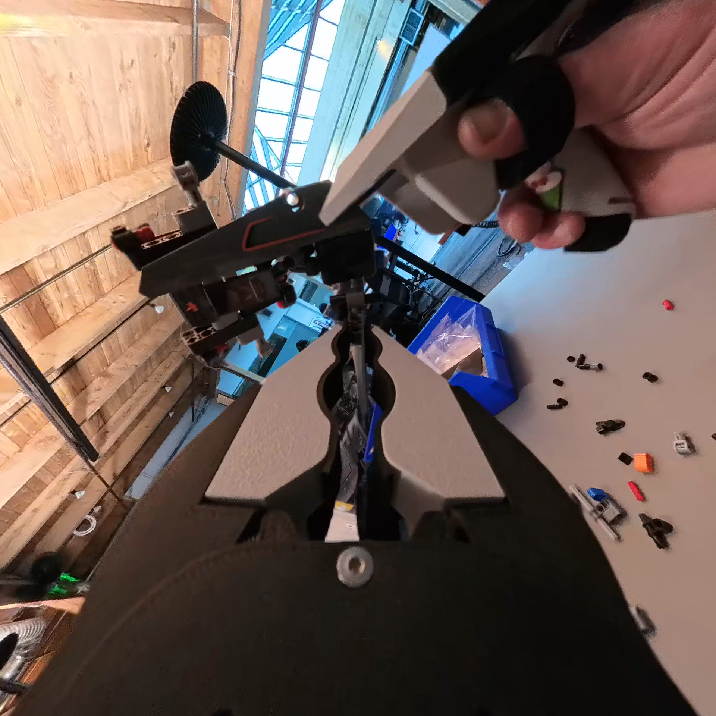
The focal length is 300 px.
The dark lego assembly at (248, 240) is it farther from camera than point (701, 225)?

No.

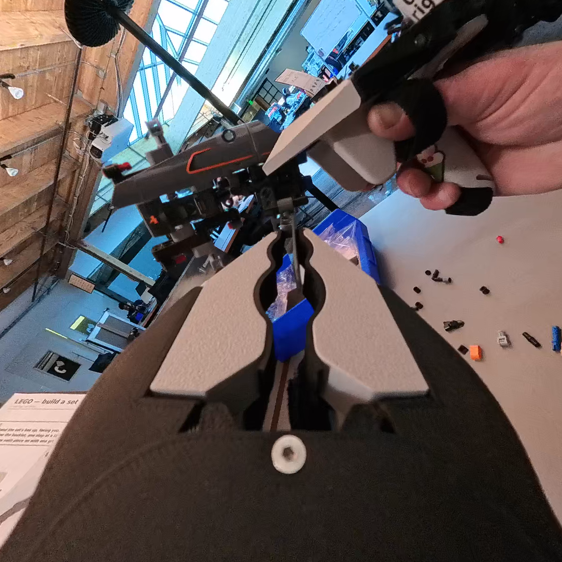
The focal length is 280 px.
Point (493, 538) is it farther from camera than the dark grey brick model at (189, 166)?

No.

